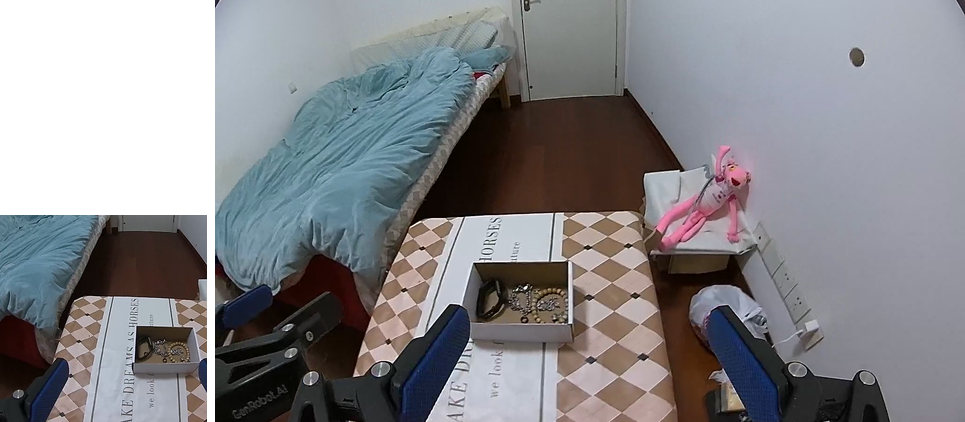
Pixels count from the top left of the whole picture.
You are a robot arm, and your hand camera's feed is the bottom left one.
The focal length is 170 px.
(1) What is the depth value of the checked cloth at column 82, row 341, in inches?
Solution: 21.1
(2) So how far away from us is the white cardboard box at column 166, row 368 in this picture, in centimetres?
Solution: 39.6
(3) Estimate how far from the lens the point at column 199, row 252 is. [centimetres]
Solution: 151.6
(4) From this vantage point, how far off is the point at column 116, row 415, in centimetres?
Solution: 37.1
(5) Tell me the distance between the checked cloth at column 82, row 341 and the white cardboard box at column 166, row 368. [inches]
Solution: 10.8
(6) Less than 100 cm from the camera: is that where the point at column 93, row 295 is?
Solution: no
